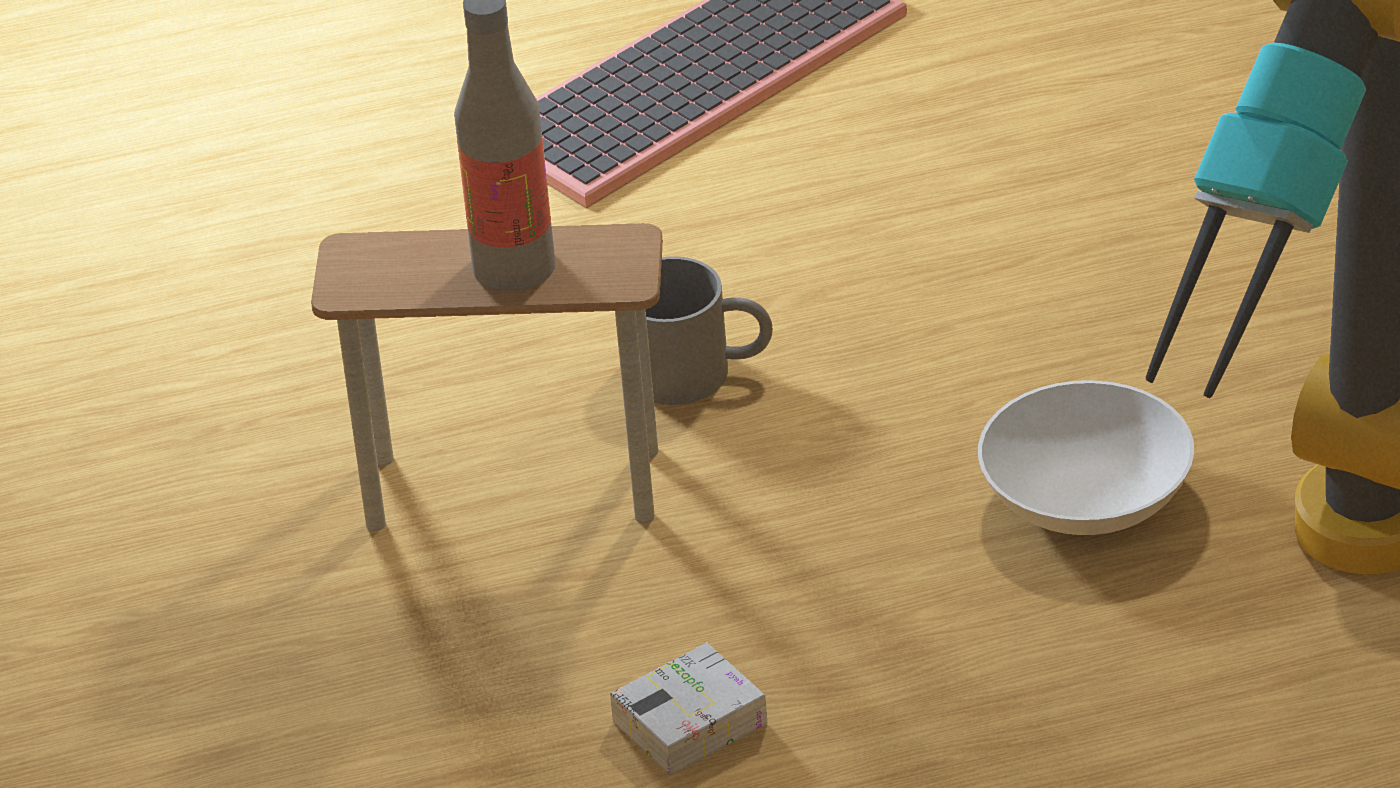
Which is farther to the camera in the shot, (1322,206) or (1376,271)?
(1376,271)

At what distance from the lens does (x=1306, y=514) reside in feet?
11.796

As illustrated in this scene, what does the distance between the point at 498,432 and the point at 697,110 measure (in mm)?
404

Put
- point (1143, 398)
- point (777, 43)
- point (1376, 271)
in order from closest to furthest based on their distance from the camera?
point (1376, 271), point (1143, 398), point (777, 43)

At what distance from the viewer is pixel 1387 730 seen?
3467 mm

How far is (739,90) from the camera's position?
4.069 meters

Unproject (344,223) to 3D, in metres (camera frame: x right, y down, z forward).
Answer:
(-0.284, -0.136, 3.993)

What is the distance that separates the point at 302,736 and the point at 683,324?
45.0cm

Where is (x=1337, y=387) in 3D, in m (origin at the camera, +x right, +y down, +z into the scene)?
(0.449, -0.005, 3.527)

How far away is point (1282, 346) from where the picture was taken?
3.797m

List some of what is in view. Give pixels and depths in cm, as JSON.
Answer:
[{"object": "mug", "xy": [695, 332], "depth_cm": 375.2}, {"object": "box", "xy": [688, 708], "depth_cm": 348.8}]

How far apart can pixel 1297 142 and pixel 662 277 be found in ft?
2.492

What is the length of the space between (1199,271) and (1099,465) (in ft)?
1.608

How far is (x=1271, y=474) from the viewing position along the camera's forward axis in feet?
12.086

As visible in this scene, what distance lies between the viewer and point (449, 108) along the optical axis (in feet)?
13.465

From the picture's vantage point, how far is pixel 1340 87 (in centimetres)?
318.8

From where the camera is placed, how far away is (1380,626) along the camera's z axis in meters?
3.549

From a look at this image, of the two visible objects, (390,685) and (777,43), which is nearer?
(390,685)
